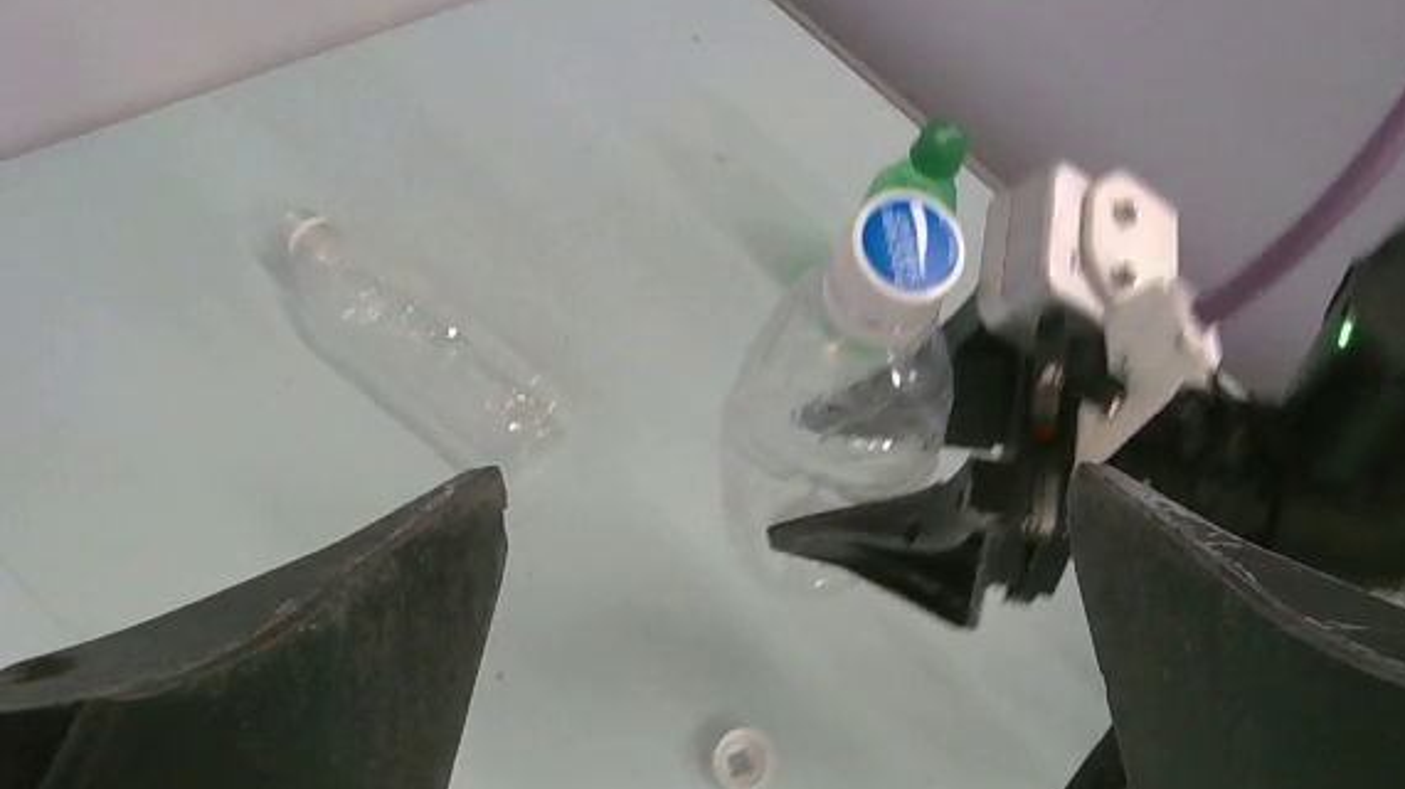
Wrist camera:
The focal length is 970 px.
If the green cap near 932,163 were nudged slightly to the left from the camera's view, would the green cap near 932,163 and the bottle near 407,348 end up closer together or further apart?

Closer together

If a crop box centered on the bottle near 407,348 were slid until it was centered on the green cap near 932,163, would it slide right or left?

Right

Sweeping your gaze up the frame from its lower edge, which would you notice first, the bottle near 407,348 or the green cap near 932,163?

The bottle

